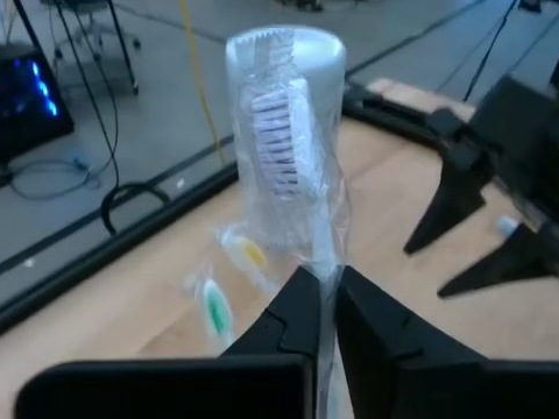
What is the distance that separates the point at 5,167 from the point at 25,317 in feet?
6.809

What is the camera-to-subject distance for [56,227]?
1.699 m

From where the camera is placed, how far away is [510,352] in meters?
0.334

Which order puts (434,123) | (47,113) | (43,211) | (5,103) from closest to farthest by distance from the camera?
(434,123)
(43,211)
(5,103)
(47,113)

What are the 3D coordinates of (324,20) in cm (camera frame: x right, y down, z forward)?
(45.7, -191.6, 380.8)

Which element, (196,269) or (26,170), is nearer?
(196,269)

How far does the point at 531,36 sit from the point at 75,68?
385.2 cm

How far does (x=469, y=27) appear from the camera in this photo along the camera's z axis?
351.1 centimetres

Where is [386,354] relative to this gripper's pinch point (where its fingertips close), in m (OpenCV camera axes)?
(0.004, 0.004, -0.048)

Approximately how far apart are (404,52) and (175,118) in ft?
6.463

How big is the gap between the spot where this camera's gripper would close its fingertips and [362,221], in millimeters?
366

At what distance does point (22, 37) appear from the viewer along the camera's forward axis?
2392 mm

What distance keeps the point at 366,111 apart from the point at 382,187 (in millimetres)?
184

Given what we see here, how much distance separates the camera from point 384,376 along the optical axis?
0.062m

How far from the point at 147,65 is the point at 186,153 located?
134.5 cm

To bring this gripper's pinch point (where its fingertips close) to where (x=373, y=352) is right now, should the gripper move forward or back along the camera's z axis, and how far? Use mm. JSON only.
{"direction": "back", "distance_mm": 42}

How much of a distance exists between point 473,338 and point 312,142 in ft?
1.061

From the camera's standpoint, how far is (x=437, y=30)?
3.476 metres

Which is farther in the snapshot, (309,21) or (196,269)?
(309,21)

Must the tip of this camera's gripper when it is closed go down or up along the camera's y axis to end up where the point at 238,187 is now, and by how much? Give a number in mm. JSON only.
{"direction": "up", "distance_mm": 49}

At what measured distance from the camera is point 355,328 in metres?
0.078

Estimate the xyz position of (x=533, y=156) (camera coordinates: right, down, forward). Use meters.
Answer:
(0.141, -0.029, 0.203)

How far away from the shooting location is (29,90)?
81.69 inches

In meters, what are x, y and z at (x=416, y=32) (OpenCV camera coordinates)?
(1.277, -1.655, 3.472)

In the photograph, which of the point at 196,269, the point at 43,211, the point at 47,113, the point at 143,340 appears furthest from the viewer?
the point at 47,113

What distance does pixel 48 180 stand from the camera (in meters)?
1.953

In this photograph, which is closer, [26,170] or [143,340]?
[143,340]
